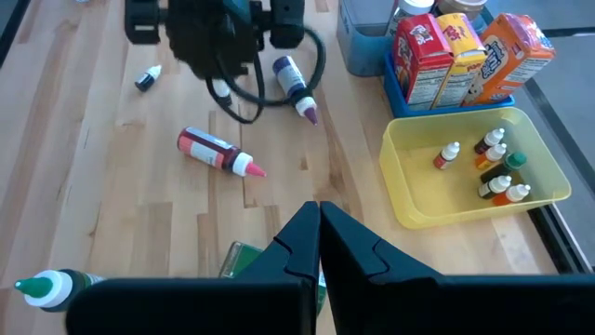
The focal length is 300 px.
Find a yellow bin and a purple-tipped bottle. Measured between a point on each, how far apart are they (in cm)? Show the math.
Yellow bin: pixel (409, 200), depth ≈ 32.1 cm
Purple-tipped bottle: pixel (295, 87), depth ≈ 42.4 cm
Offset across the image ≈ 19.2 cm
Depth offset = 42.4 - 32.1 = 10.3 cm
Total distance = sqrt(offset across the image^2 + depth offset^2) = sqrt(19.2^2 + 10.3^2) = 21.8 cm
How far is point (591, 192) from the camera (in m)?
1.389
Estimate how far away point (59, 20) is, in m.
0.512
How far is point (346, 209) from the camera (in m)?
0.376
